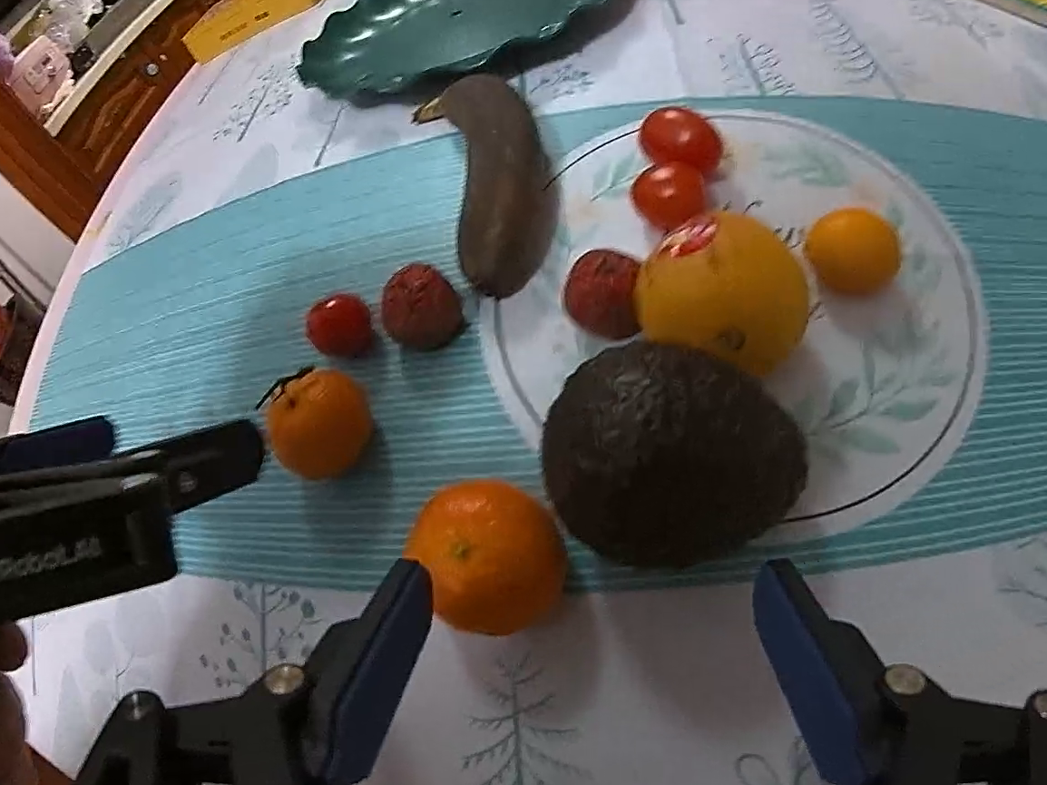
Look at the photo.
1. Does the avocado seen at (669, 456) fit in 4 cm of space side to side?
no
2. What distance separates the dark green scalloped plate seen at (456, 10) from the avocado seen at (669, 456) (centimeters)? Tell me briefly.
Approximately 38.5 cm.
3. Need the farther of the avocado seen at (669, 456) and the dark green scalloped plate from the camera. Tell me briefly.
That's the dark green scalloped plate.
